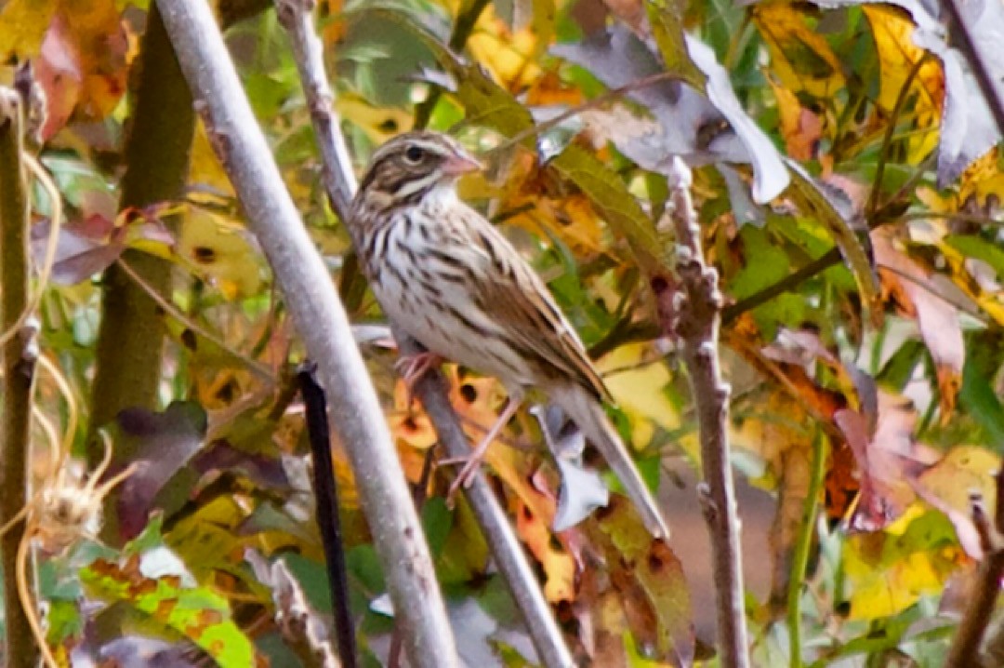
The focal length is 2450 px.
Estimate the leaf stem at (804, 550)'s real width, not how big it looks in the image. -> 0.004 m
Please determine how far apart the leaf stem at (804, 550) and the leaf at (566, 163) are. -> 0.163 m
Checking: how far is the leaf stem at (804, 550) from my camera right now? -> 0.763 m
